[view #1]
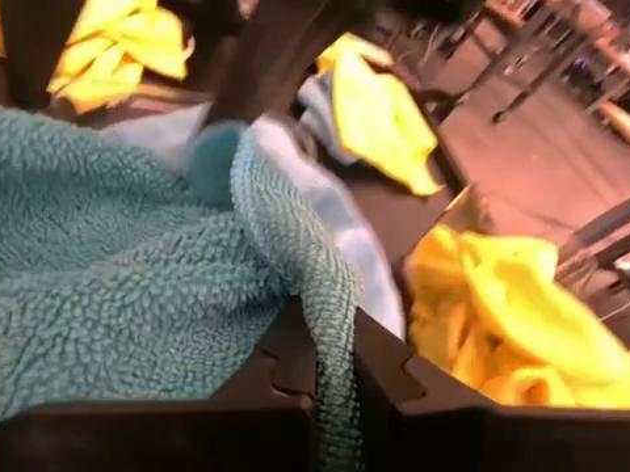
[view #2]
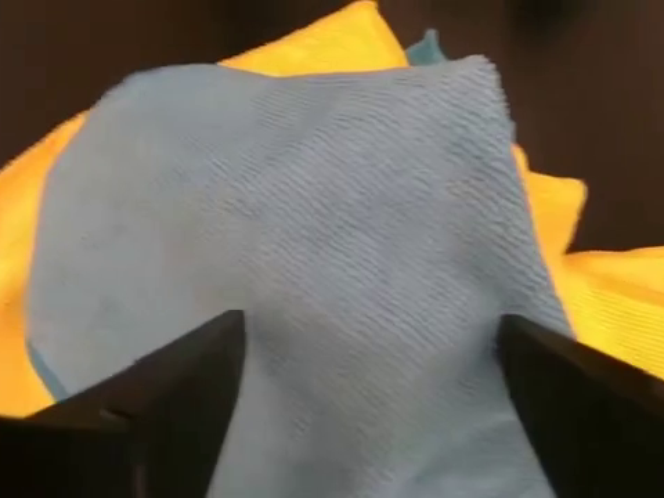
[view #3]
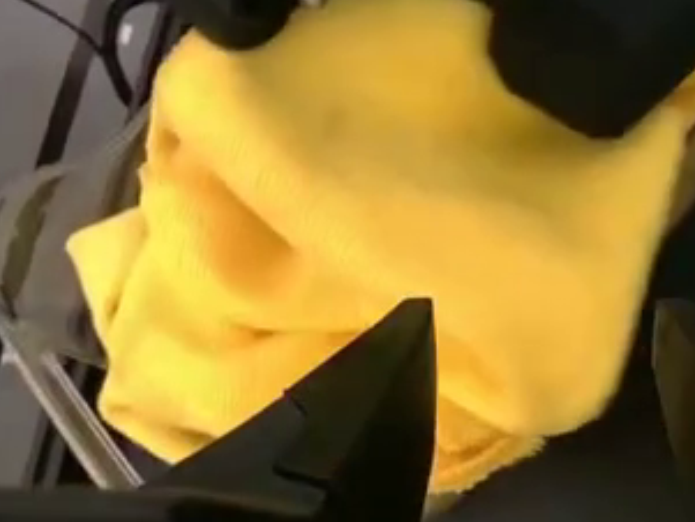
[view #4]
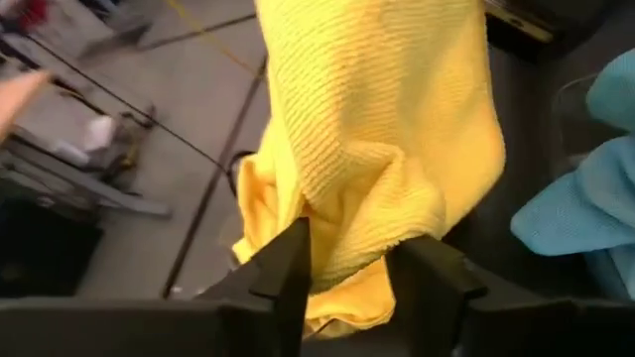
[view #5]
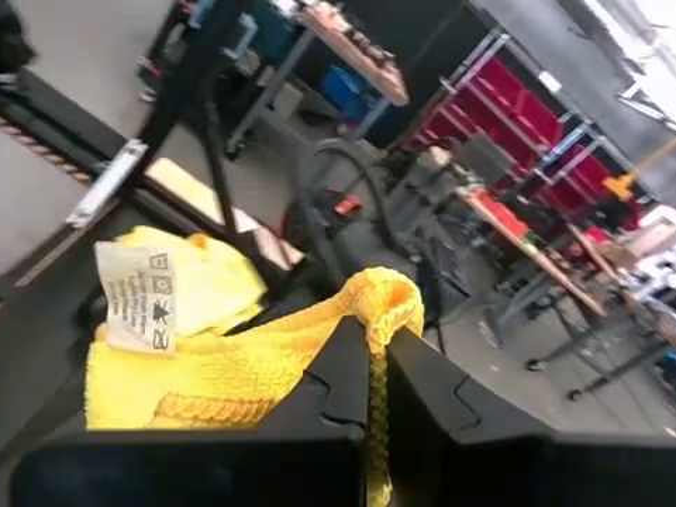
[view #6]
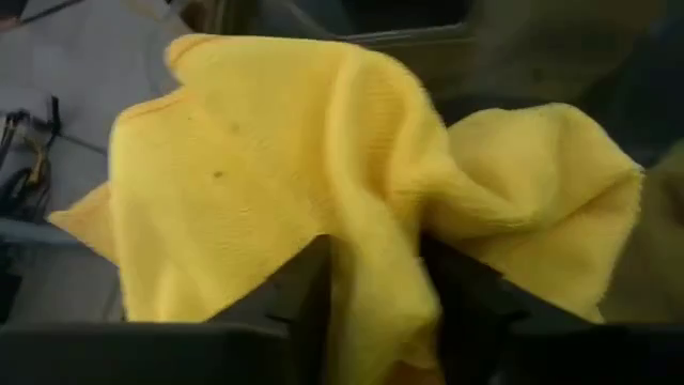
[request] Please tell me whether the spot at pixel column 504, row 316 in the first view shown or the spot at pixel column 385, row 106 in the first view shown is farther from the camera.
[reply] the spot at pixel column 385, row 106 in the first view shown
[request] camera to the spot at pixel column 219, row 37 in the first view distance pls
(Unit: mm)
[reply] 556mm
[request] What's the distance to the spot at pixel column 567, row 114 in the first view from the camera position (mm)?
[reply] 5145mm
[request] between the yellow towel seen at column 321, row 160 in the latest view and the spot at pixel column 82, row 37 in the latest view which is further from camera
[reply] the spot at pixel column 82, row 37 in the latest view
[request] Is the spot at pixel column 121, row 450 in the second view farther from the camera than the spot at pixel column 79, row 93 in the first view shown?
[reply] no
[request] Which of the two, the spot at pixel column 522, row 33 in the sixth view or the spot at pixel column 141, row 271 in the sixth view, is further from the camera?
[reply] the spot at pixel column 522, row 33 in the sixth view
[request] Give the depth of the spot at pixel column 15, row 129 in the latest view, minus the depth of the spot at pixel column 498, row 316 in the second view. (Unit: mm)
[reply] 2080mm
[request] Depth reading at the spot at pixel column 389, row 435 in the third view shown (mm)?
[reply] 76mm
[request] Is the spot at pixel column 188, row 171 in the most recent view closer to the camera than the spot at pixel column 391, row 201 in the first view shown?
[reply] yes
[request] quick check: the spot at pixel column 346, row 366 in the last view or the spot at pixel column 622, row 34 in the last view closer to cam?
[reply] the spot at pixel column 346, row 366 in the last view
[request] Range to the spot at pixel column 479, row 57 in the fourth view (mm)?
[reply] 137mm
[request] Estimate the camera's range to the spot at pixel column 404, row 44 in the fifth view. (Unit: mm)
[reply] 3943mm
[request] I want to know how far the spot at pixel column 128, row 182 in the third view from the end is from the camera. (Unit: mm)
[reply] 2507mm
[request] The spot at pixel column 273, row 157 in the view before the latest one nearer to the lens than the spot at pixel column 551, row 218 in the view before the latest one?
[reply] yes
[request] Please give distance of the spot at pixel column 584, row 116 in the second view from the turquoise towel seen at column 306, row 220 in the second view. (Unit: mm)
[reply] 172mm
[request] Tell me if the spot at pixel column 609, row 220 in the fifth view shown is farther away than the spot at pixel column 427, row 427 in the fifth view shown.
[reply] yes
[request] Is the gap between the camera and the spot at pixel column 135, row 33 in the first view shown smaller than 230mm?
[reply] no
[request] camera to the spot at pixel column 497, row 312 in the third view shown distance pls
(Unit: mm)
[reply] 160mm
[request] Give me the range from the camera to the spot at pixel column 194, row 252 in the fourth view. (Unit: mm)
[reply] 1834mm
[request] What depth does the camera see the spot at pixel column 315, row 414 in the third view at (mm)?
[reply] 73mm
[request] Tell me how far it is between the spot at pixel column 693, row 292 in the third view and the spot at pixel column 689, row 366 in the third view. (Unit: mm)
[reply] 182mm
